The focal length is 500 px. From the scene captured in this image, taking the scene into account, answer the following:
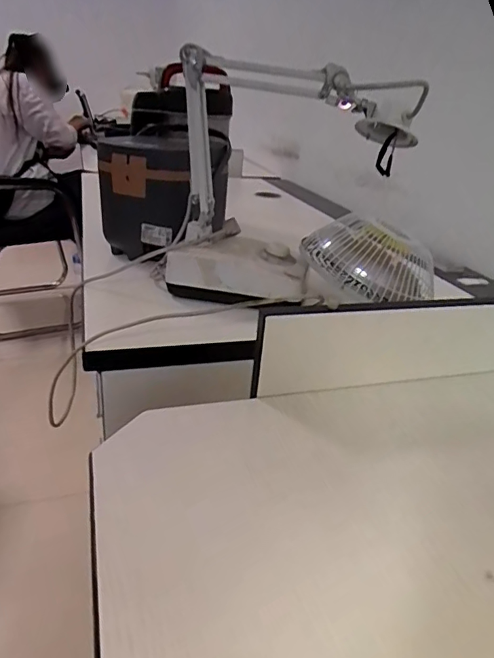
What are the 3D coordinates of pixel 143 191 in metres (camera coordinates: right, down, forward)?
(-0.161, -0.213, 0.771)

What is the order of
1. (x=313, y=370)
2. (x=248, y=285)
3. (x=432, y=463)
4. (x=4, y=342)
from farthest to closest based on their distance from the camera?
(x=4, y=342), (x=248, y=285), (x=313, y=370), (x=432, y=463)

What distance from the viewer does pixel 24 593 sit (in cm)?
169.0

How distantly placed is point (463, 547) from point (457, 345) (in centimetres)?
25.2

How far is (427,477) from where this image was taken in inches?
15.90

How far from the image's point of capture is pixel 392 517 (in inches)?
14.64

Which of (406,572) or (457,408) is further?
(457,408)

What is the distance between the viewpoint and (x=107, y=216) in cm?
83.6

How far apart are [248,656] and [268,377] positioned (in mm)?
261

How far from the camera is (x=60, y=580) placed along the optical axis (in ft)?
5.62

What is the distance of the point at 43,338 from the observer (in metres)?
2.26

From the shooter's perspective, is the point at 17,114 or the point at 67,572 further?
the point at 17,114

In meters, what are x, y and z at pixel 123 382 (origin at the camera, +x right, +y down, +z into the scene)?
(-0.143, 0.063, 0.576)

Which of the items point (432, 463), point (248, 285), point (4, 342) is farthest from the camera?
point (4, 342)

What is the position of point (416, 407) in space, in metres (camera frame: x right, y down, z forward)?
(0.168, 0.078, 0.494)

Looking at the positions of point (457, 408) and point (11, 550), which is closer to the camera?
point (457, 408)

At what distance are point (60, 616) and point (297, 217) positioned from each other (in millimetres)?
1589

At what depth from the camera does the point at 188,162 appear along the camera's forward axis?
0.71 meters

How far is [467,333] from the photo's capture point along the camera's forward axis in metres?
0.54

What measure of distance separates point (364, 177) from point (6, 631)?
1882 mm

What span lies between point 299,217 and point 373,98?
3.140 feet

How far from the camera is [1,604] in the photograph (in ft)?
5.51
